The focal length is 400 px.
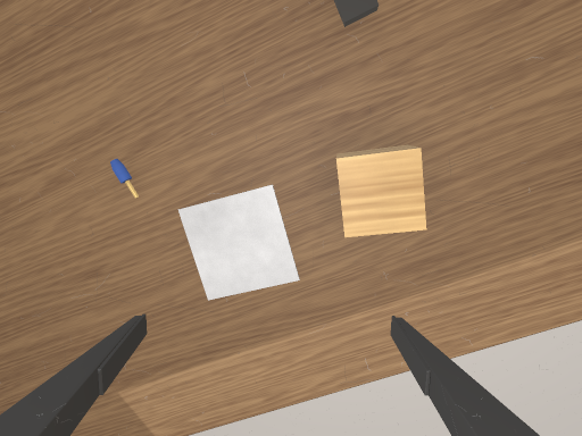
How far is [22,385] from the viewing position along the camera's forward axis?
0.441m

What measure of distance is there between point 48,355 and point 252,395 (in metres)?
0.224

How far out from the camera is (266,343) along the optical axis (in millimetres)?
393

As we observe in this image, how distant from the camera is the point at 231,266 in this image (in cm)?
37.8

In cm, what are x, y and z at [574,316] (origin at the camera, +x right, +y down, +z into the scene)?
(24.8, 8.6, 35.1)

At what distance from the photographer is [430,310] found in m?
0.366

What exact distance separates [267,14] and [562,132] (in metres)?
0.256

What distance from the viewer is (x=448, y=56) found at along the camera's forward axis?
12.56 inches

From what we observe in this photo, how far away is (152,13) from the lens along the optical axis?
340 mm

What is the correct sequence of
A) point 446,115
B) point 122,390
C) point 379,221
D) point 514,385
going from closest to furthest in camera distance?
point 379,221, point 446,115, point 122,390, point 514,385

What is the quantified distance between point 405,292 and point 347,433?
937 millimetres

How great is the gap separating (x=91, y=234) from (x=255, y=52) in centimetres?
23.3

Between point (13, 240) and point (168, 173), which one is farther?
point (13, 240)

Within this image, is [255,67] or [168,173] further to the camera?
[168,173]

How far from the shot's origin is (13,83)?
1.209 ft

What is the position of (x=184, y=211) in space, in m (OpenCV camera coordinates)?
(-0.099, -0.006, 0.372)

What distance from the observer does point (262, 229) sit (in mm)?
367
